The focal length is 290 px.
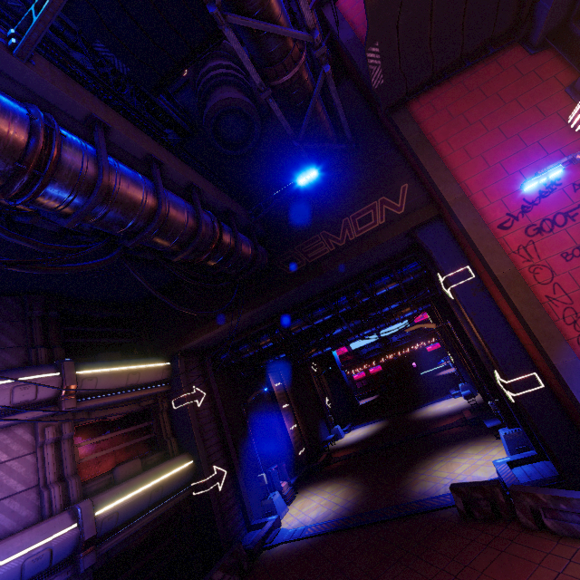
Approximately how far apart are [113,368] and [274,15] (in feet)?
43.6

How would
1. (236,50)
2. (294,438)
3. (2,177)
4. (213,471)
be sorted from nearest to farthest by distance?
(2,177)
(236,50)
(213,471)
(294,438)

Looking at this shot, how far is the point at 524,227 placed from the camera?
7.87 metres

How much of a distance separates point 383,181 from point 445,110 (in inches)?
120

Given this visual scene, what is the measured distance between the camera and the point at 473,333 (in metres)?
11.6

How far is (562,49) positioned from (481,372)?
14779 millimetres

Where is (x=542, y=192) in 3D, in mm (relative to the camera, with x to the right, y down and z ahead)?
(6813, -2630, 7828)

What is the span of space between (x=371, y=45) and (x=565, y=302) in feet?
26.7

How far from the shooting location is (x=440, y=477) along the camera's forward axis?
1232 cm

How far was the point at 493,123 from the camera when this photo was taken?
28.1ft

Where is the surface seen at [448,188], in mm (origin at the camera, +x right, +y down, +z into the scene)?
(4712, -3038, 8641)

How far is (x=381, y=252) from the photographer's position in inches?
483

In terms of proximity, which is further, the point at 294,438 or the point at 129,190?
the point at 294,438

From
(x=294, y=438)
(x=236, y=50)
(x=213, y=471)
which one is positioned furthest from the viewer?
(x=294, y=438)

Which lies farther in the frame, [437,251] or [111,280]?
[111,280]

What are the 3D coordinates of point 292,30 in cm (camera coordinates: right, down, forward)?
(6, -681, 760)

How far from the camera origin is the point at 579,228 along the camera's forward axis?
7.39 m

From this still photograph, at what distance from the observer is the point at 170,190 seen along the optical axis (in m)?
9.07

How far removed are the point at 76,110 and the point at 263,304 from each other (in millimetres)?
8623

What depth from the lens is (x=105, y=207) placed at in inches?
255

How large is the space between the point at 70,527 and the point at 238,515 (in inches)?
301

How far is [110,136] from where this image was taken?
6809mm

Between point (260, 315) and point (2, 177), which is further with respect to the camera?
point (260, 315)
